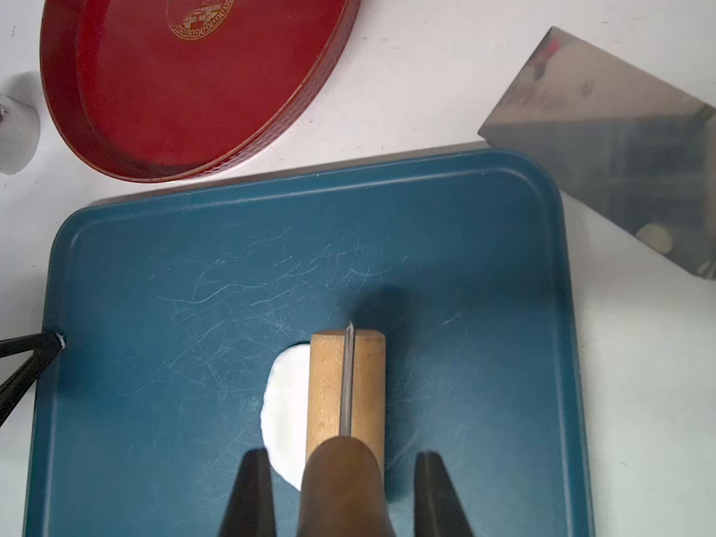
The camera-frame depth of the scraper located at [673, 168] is 19.6 cm.
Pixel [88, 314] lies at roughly 33.0 cm from the camera.
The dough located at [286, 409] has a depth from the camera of 23.6 cm.
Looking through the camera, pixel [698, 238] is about 19.0 cm away.
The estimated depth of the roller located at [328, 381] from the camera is 18.9 cm.
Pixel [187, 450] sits 28.2 cm from the camera.
